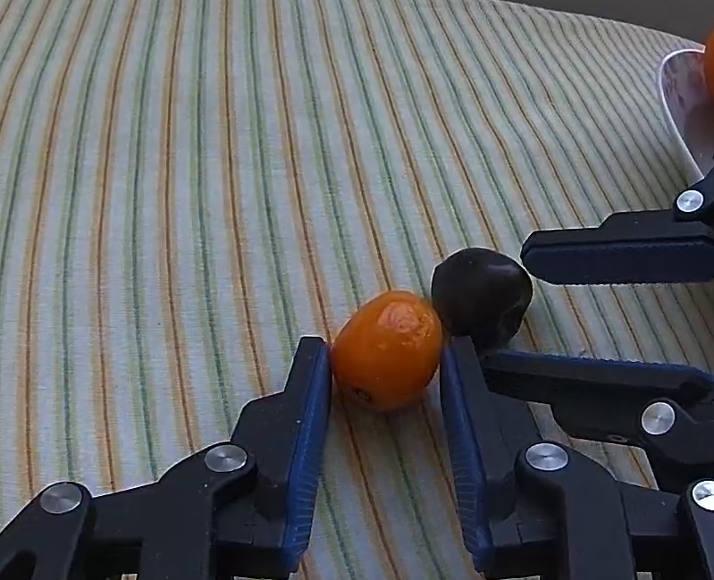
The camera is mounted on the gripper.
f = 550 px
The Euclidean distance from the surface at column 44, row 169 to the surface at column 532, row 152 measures 0.162 m.
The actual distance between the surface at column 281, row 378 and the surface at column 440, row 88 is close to 0.127 m.
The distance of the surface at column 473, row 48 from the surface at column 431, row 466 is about 0.174 m.
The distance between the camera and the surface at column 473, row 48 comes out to 0.215 m.
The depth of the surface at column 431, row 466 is 0.123 m.
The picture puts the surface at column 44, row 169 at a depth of 0.136 m.
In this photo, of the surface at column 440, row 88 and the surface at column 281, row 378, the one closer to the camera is the surface at column 281, row 378.
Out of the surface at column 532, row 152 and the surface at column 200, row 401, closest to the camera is the surface at column 200, row 401.
